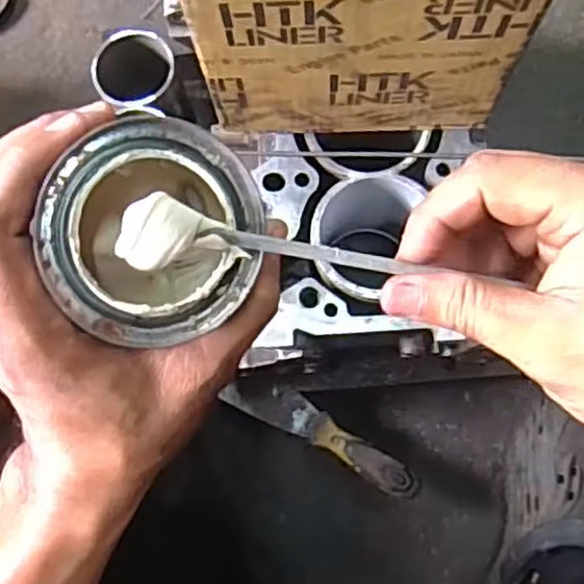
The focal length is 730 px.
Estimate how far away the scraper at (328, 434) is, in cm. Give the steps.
Edges: (232, 382), (418, 485)
Real size ~ 19.3 cm
Size in pixels = sqrt((418 - 232)**2 + (485 - 382)**2) = 213 px
Depth = focal length * real size / size in pixels = 730 * 19.3 / 213 = 66.1 cm
